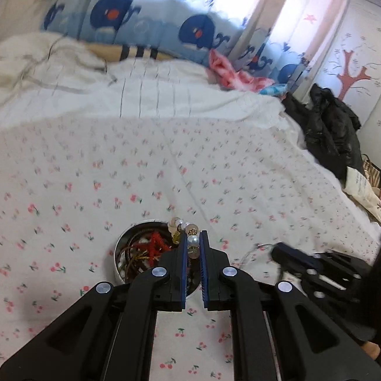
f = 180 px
Which one's nearer, the round metal tin @ column 116, row 251 or the spot at column 204, row 71? -> the round metal tin @ column 116, row 251
From where the camera sits, does the spot at column 86, row 52 lie nearer than the spot at column 333, row 140? -> yep
When you look at this photo, can you tell me which of the two, the spot at column 74, row 156 or the spot at column 207, row 264, is positioned farther away from the camera that took it? -> the spot at column 74, row 156
